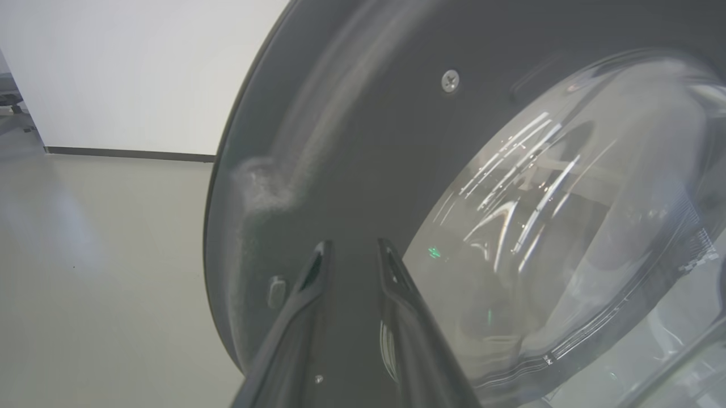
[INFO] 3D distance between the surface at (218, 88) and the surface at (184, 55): 0.142 metres
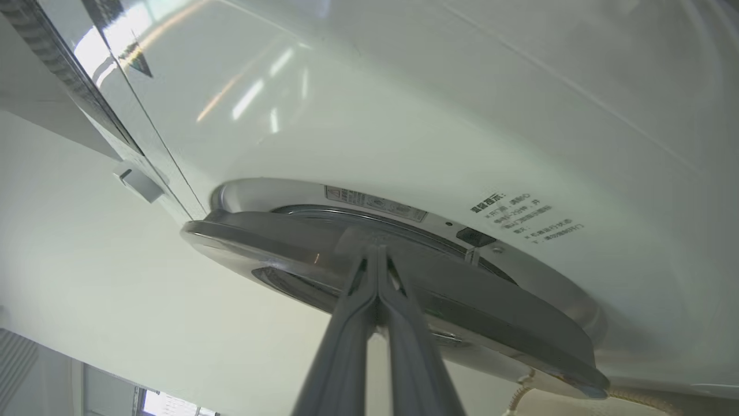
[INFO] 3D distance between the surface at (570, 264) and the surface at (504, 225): 0.050 metres
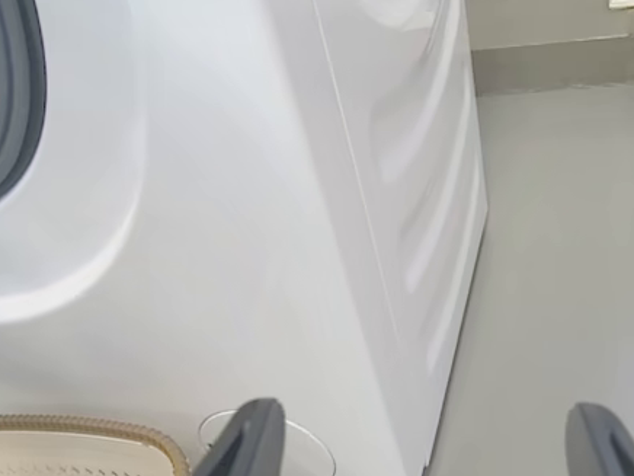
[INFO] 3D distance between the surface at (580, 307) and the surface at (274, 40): 0.447 metres
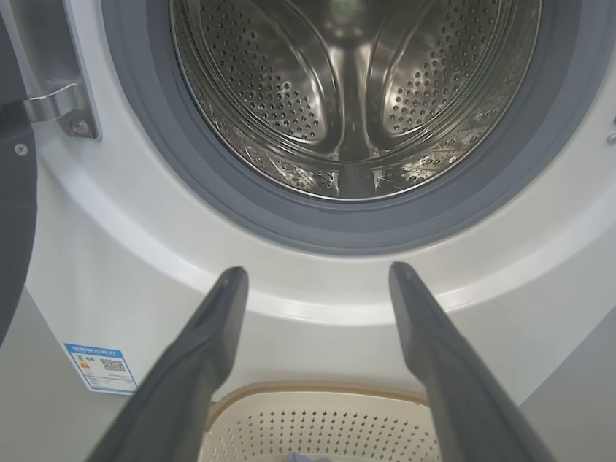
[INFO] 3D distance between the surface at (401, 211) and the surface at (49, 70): 0.273 metres
